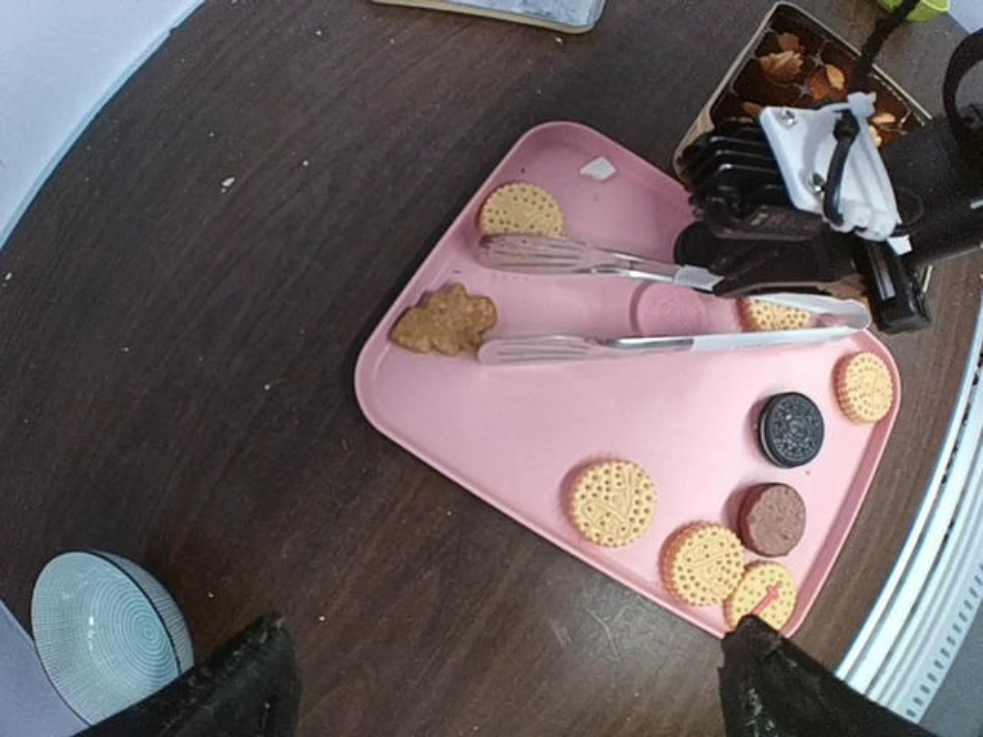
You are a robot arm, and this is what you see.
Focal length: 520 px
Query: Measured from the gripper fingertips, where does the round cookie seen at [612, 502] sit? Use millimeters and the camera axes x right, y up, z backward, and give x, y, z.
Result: (55, -9, -171)
